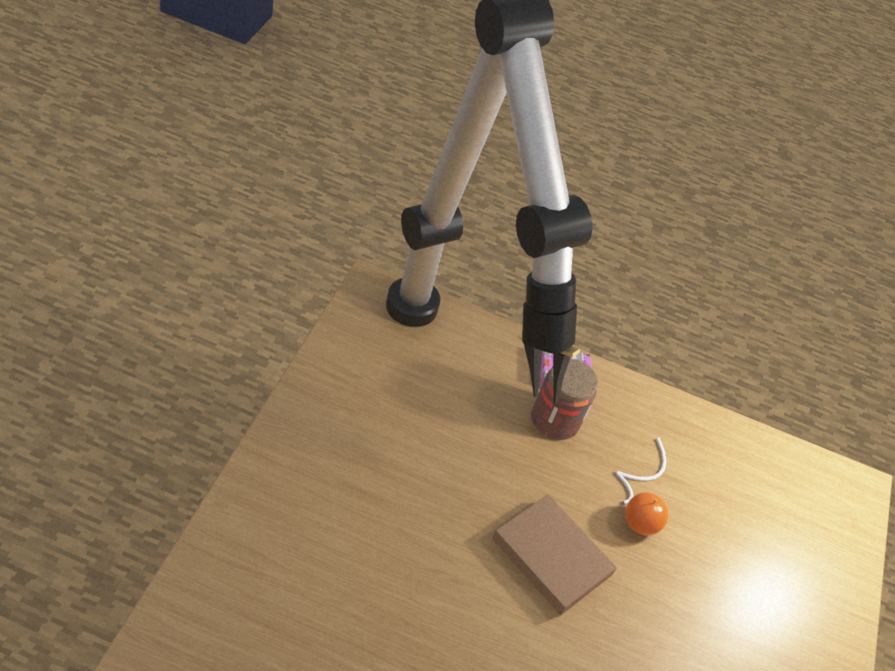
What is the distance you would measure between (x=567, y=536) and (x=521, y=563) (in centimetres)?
8.3

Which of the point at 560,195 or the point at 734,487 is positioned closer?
the point at 560,195

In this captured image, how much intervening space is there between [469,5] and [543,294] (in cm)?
242.2

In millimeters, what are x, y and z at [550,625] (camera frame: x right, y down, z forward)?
(142, 397, 1462)

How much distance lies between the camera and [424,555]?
1.495 meters

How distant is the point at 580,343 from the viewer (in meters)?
2.667

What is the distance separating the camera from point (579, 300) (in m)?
2.763

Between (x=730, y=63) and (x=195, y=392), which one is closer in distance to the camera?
(x=195, y=392)

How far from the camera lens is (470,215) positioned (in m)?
2.893

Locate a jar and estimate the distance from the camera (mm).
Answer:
(569,404), 1595 mm

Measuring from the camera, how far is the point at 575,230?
1.335m

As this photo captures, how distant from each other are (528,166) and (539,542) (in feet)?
1.767

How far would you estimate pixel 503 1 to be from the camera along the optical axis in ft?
4.163

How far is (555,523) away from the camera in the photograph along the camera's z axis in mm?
1540

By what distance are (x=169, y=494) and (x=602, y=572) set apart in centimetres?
104.2

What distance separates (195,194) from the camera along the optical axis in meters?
2.751

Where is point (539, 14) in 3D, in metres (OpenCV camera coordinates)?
(0.111, -0.385, 1.281)

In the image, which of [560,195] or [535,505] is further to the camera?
[535,505]
